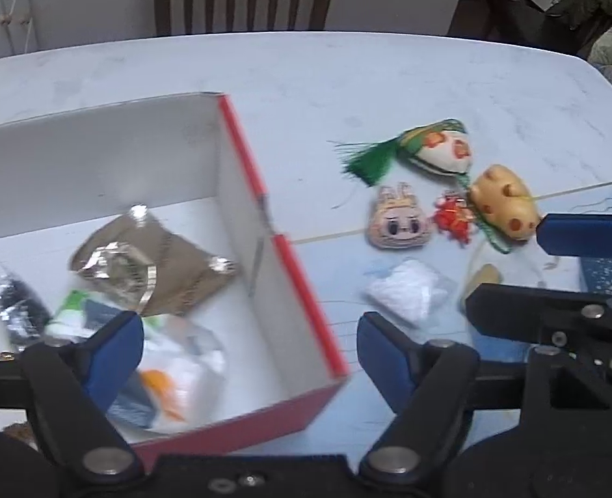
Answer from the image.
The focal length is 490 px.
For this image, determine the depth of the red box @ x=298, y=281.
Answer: roughly 24.4 cm
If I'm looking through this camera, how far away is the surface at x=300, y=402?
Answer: roughly 22.1 cm
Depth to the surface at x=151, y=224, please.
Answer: roughly 33.3 cm
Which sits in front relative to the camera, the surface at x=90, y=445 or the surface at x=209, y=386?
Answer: the surface at x=90, y=445
